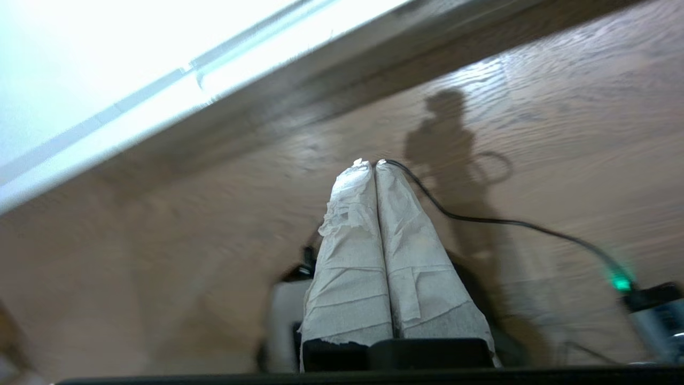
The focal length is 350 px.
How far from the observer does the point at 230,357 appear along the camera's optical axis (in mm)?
1240

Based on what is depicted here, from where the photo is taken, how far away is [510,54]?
0.675 metres

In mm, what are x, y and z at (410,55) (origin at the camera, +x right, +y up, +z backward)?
(139, 293, -729)

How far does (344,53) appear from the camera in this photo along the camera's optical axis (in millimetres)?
767

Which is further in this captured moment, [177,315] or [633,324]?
[177,315]

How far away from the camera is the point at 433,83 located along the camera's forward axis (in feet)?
2.409

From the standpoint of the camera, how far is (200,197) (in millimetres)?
1030

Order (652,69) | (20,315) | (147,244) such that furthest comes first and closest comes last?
(20,315) > (147,244) > (652,69)

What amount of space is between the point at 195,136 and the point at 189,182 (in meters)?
0.149

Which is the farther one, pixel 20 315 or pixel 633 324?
pixel 20 315

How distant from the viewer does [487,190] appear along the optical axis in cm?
77.4

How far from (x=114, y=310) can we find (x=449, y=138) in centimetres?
143.1

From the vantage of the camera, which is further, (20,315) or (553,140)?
(20,315)

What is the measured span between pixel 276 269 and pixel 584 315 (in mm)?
805

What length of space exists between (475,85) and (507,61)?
0.072 m

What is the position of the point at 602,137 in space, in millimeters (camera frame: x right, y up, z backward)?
(507, 110, -674)

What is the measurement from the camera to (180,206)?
1.065 m

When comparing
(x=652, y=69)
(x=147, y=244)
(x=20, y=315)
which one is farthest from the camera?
(x=20, y=315)

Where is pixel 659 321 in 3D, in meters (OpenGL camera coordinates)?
(0.651, -0.265, -0.709)

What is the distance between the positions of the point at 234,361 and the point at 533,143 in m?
1.184

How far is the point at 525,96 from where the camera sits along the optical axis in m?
0.691

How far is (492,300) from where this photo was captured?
34.00 inches

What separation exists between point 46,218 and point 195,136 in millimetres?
835
